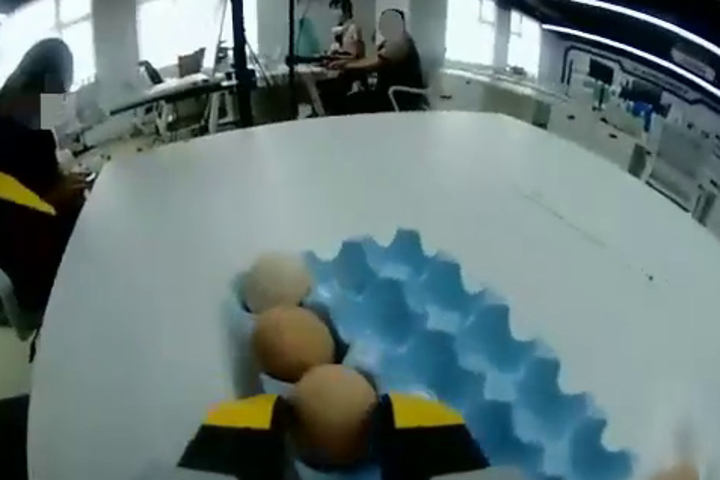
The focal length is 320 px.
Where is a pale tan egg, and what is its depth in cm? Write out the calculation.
Position in the image: (276, 278)
Endpoints: (241, 288), (309, 272)
Size in pixels = sqrt((309 - 241)**2 + (288 - 272)**2) = 70 px
Actual size ~ 4.2 cm
Distance from the camera = focal length * actual size / size in pixels = 320 * 4.2 / 70 = 19.2 cm
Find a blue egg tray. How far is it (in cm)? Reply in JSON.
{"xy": [424, 335], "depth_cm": 15.9}
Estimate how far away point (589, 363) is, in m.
0.167
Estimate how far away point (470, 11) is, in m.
4.057
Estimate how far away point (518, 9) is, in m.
4.132
